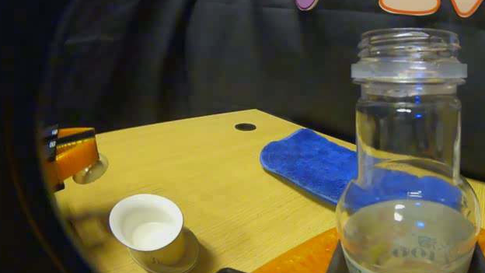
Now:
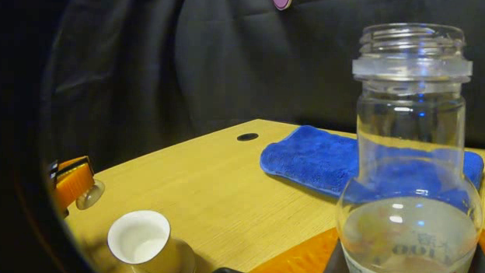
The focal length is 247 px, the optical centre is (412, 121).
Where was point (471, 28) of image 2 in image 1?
[475, 63]
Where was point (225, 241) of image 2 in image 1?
[225, 230]
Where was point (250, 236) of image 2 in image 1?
[250, 229]
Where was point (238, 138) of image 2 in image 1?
[236, 126]
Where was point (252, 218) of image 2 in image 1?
[252, 212]
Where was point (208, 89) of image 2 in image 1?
[213, 71]
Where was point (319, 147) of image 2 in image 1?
[317, 152]
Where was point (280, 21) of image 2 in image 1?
[299, 20]
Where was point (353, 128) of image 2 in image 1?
[351, 135]
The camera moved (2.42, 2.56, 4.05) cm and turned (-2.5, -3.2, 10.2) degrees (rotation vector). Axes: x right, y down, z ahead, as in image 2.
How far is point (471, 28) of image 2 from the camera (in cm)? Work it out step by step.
In image 1: (475, 63)
Lens distortion: too large to triangulate
Depth: about 38.8 cm
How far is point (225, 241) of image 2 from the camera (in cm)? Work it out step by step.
In image 1: (225, 230)
Lens distortion: too large to triangulate
Depth: about 18.0 cm
